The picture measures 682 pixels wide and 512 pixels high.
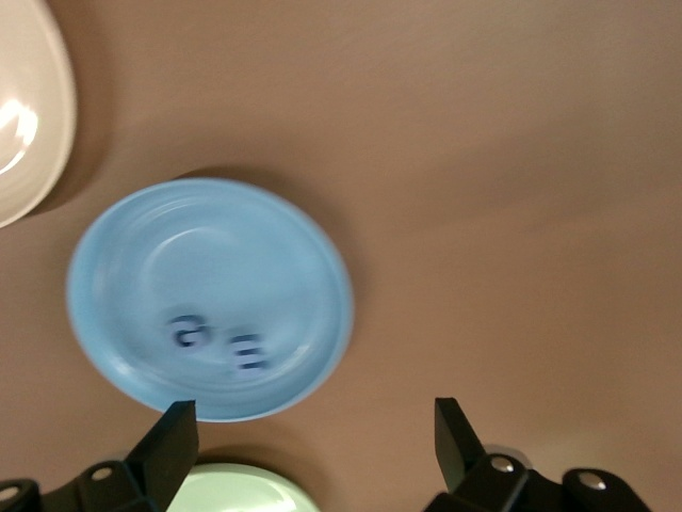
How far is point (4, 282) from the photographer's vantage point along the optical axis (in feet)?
0.998

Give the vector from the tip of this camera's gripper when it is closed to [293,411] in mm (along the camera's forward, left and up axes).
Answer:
(206, 34, -78)

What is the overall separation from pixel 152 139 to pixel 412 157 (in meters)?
0.177

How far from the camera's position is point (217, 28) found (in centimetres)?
25.2

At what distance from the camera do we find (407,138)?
0.932 ft

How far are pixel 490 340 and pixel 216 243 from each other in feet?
0.786

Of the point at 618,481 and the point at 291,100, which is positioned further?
the point at 291,100

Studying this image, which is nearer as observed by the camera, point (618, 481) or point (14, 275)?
point (618, 481)

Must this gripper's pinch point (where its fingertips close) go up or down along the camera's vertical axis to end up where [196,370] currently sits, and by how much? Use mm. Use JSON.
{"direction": "down", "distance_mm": 33}

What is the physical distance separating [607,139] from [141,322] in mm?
373

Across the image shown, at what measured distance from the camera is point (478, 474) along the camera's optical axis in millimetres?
101

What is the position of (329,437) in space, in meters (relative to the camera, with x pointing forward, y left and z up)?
(0.384, 0.013, -0.168)

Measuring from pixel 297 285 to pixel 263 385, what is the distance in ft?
0.308

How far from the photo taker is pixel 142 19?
0.247m

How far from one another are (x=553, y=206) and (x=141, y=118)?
0.983 feet

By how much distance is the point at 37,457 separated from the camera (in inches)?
14.57

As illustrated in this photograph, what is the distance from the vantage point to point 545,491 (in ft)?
0.330

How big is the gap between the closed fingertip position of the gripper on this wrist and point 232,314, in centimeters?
17.5

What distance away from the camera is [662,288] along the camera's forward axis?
1.135 feet

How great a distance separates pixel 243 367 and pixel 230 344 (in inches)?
0.91

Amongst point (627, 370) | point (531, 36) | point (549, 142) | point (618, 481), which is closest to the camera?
point (618, 481)

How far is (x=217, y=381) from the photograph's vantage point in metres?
0.340

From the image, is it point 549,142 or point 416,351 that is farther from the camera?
point 416,351

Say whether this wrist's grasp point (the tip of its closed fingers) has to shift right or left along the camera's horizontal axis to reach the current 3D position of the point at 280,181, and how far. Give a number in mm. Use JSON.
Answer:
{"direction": "left", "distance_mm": 33}

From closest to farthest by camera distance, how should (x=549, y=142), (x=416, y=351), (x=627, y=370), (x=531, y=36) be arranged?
(x=531, y=36)
(x=549, y=142)
(x=416, y=351)
(x=627, y=370)

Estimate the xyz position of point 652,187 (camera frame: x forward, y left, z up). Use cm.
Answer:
(31.1, -23.6, 5.4)

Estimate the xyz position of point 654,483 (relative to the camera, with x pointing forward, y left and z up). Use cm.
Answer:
(43.7, -33.3, -24.1)
